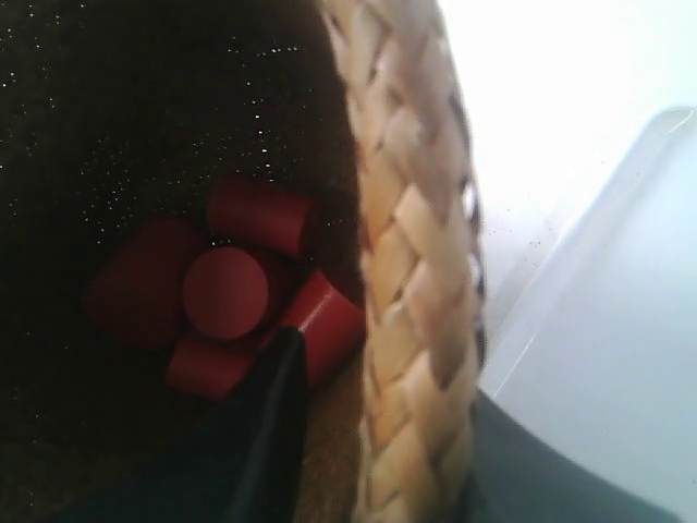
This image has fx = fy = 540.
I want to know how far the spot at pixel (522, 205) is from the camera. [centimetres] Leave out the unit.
34.2
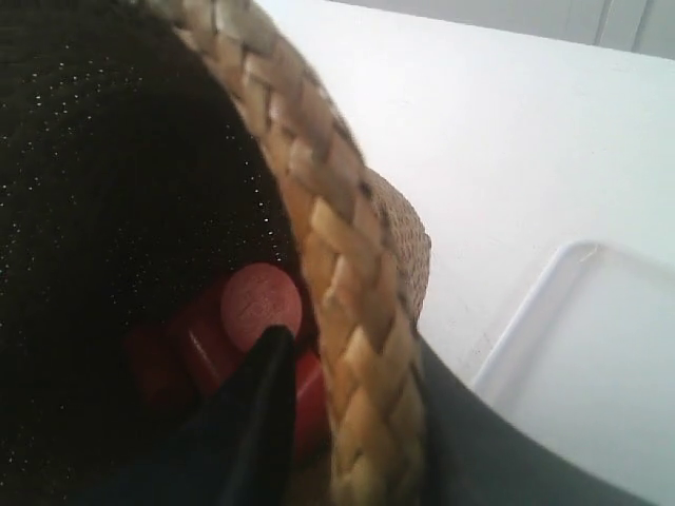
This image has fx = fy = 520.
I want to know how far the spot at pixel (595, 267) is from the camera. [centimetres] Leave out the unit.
39.8
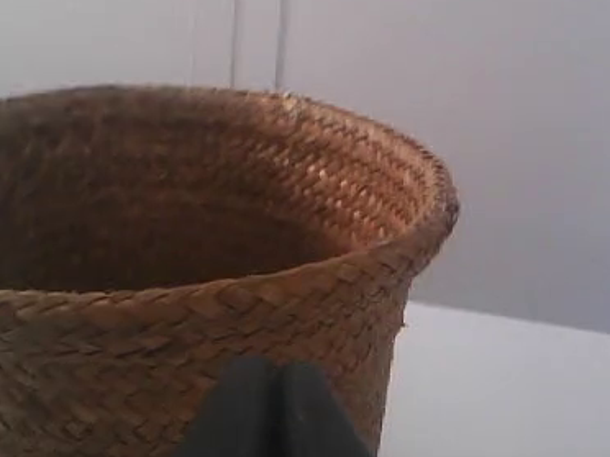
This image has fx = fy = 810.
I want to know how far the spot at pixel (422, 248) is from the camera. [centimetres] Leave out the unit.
27.5
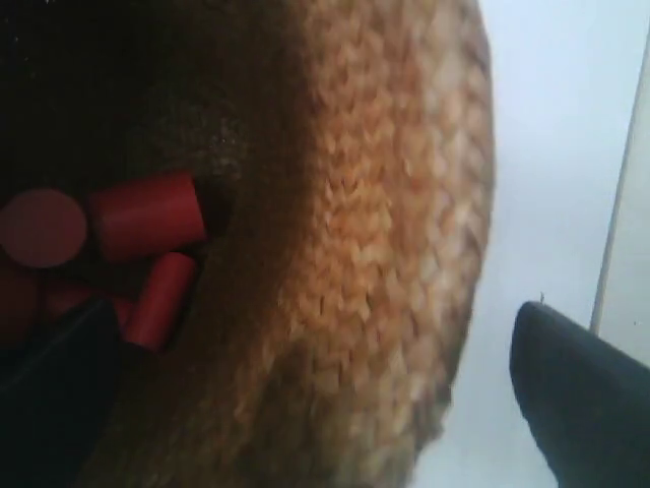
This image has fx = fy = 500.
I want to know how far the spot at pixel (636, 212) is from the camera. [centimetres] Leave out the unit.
42.7
